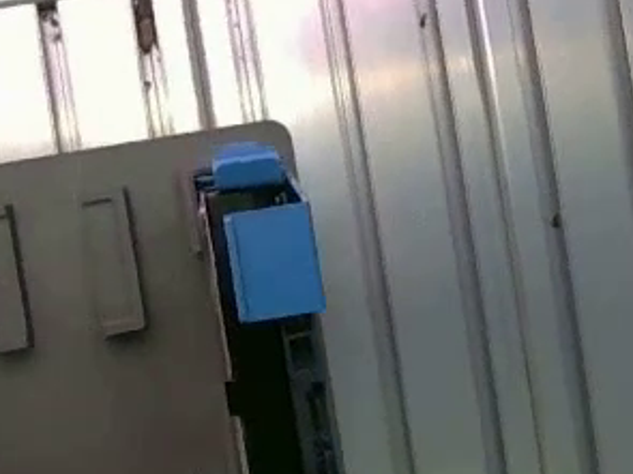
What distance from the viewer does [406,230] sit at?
0.370 m

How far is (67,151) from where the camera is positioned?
35.3 cm

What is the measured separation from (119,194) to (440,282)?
0.142m

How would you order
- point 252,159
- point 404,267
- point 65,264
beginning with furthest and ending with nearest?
point 404,267, point 65,264, point 252,159

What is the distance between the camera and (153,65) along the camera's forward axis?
1.180ft

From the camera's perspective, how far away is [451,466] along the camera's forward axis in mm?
375

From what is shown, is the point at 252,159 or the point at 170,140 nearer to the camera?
the point at 252,159

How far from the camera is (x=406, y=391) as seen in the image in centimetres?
37.2

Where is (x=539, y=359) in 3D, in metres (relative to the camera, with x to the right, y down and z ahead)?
(0.095, 0.052, 0.380)

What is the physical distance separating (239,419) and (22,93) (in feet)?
0.662

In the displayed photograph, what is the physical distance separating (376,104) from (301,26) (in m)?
0.046

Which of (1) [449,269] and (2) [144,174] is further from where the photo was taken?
(1) [449,269]

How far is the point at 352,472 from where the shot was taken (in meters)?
0.369

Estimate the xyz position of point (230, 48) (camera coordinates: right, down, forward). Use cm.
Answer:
(-3.7, -8.0, 35.9)

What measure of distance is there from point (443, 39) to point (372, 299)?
0.379 feet

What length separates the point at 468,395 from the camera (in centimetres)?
37.5

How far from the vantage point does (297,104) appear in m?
0.362

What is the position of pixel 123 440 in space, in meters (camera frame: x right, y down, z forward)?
(-0.080, 0.084, 0.349)

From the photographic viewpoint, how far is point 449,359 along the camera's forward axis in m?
0.374

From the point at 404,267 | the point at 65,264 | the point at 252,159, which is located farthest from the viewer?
the point at 404,267

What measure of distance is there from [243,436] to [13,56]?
0.216 m

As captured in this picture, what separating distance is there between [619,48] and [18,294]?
0.909 ft
